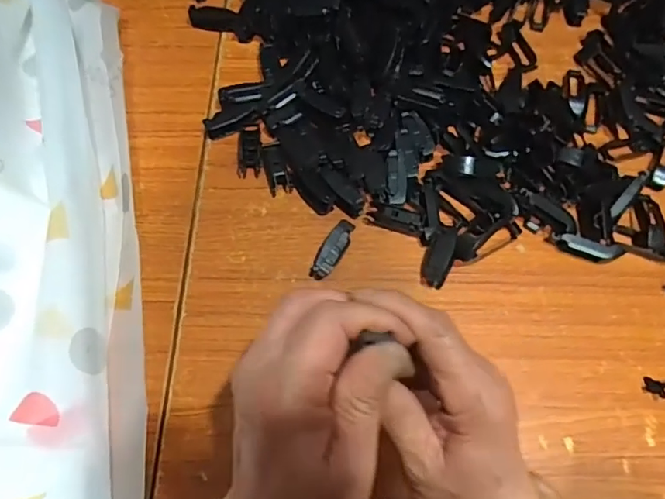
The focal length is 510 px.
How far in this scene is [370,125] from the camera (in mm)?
438

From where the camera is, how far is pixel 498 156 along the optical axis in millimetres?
430

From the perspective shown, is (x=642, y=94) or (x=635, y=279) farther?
(x=642, y=94)

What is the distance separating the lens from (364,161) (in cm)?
42.8

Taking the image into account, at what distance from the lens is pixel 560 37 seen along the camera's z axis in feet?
1.651

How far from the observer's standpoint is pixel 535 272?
40.6 centimetres

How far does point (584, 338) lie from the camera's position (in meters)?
0.382

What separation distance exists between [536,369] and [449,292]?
3.24 inches

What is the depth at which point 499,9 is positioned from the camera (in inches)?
20.50

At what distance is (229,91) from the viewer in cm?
45.0

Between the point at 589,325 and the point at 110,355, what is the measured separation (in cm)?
35.4

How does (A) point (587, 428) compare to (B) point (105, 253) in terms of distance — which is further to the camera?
(B) point (105, 253)

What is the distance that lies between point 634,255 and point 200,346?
0.344m

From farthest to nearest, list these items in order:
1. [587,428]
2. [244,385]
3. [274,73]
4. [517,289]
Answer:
[274,73] → [517,289] → [587,428] → [244,385]

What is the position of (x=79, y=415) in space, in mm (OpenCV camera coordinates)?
(-164, 108, 332)

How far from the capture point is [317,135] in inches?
17.07

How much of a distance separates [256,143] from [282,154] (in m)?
0.028

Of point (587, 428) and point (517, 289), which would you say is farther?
point (517, 289)

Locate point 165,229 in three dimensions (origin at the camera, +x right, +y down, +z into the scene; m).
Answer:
(-0.136, -0.016, 0.416)

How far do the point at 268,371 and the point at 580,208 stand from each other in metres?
0.308

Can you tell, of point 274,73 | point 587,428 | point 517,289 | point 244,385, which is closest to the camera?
point 244,385

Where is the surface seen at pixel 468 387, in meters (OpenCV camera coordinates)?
(0.064, 0.065, 0.239)
